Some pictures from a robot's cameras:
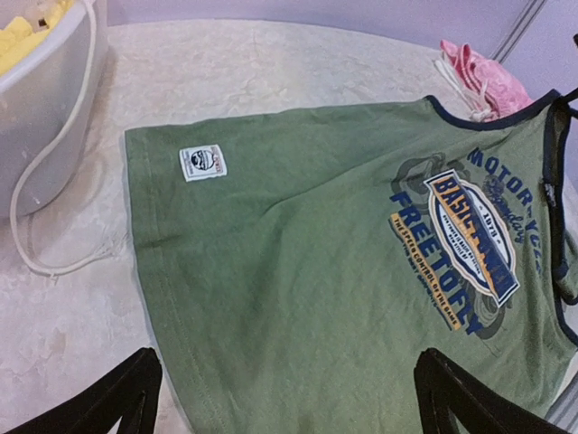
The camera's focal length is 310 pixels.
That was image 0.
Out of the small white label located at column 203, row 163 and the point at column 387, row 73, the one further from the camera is the point at column 387, row 73.
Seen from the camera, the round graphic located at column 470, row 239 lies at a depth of 31.9cm.
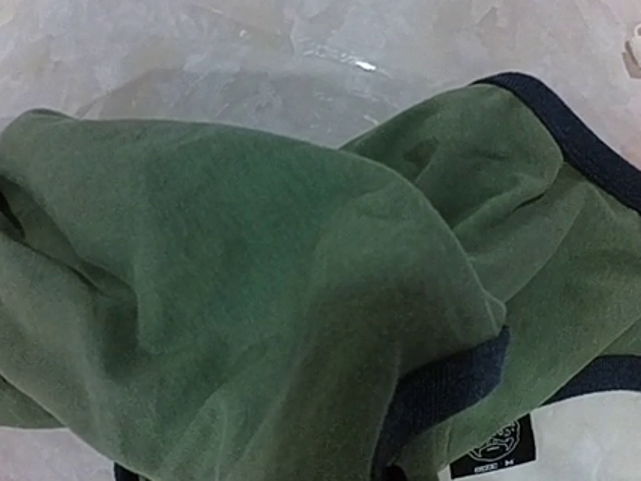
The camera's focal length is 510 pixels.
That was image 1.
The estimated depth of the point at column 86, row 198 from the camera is 15.1cm.
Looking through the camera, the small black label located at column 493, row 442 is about 20.1cm away.
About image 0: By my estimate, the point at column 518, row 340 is 26.7cm from the camera.
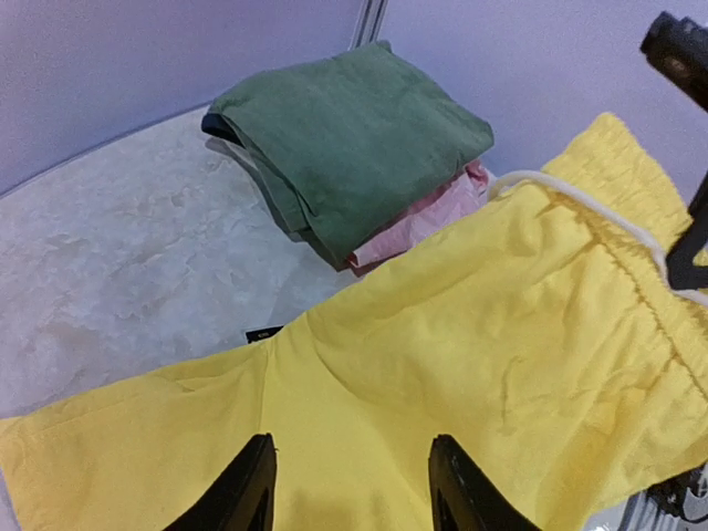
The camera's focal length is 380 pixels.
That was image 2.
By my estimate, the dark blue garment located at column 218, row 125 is 37.8cm from the camera.
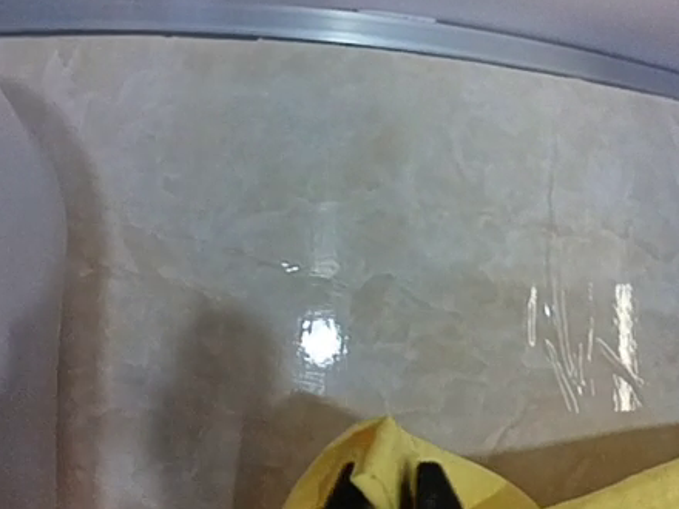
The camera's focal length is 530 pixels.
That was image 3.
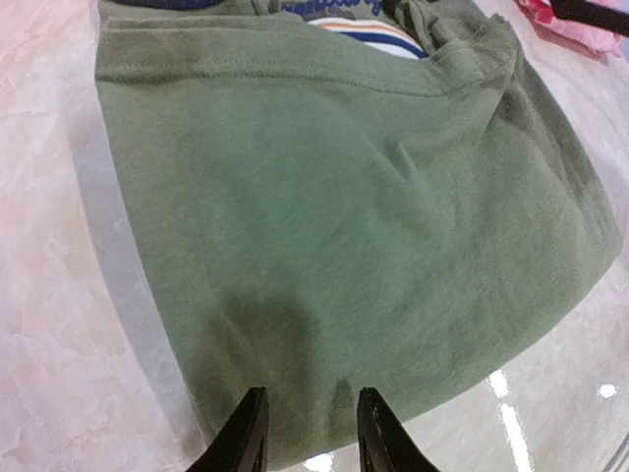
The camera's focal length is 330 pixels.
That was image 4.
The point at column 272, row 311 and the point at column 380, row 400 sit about 5.4cm from each other.
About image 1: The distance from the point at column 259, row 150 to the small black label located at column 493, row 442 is 15.6cm.
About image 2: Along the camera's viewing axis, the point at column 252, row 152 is 36.0cm out.
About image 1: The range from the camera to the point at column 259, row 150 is 14.4cm.
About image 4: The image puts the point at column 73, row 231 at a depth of 12.7cm.
